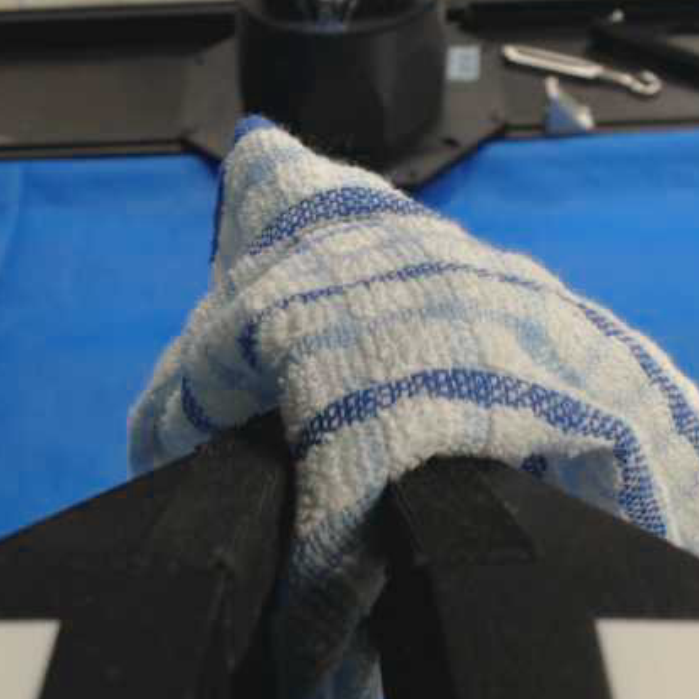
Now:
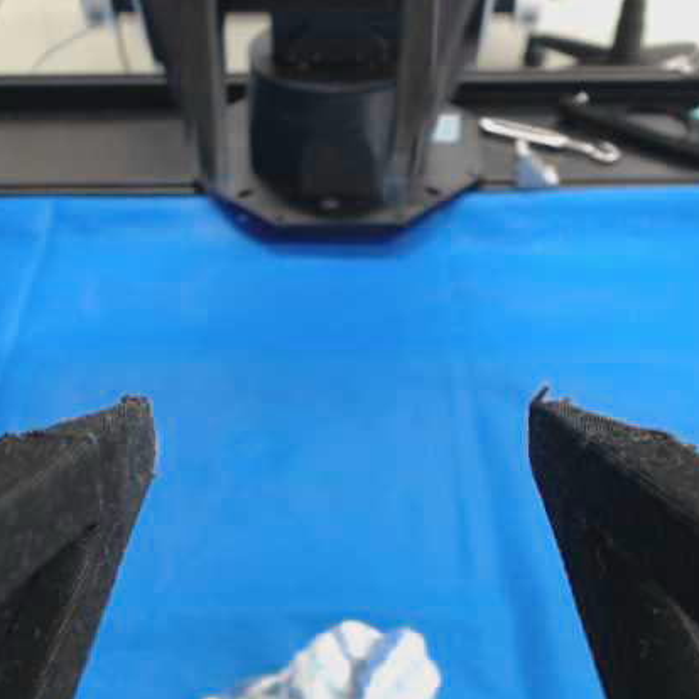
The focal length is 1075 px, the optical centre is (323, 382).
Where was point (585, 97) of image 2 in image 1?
[620, 15]
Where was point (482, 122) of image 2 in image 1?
[505, 51]
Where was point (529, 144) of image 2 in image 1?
[559, 79]
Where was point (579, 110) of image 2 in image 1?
[615, 31]
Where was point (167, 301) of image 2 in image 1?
[153, 285]
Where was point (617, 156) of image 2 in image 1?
[658, 87]
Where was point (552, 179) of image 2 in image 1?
[586, 123]
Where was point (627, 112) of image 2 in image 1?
[668, 32]
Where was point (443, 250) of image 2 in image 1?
[463, 213]
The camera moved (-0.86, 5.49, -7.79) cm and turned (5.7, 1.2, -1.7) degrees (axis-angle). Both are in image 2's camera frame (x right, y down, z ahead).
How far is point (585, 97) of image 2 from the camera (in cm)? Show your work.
Same point in image 1: (620, 15)
Lens distortion: small
Without the rotation = (620, 15) rotated by (-5.7, -1.2, 1.7) degrees = (597, 141)
Shift in y = 141 - 97 = 44 px
Pixels from centre = 141 - 382 = -241 px
Depth = (focal length * move down - pixels from centre * move ahead) / shift = (1075 * 5.49 - (-241) * (-7.79)) / 44 = (5901.75 - 1877.39) / 44 = 4024.36 / 44 = 91.5 cm
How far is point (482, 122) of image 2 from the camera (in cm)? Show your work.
Same point in image 1: (505, 51)
Lens distortion: small
Without the rotation = (505, 51) rotated by (-5.7, -1.2, 1.7) degrees = (486, 171)
Shift in y = 171 - 122 = 49 px
Pixels from centre = 171 - 382 = -211 px
Depth = (focal length * move down - pixels from centre * move ahead) / shift = (1075 * 5.49 - (-211) * (-7.79)) / 49 = (5901.75 - 1643.69) / 49 = 4258.06 / 49 = 86.9 cm
